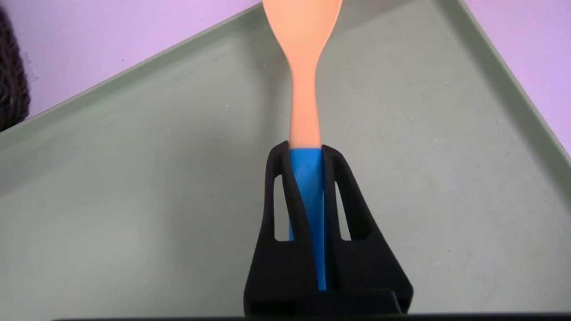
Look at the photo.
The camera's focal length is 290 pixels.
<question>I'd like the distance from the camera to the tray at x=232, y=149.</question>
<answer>Around 0.196 m</answer>
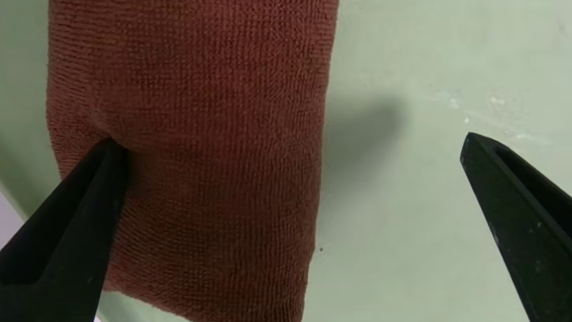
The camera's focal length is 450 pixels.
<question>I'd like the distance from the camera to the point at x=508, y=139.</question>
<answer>Around 0.157 m</answer>
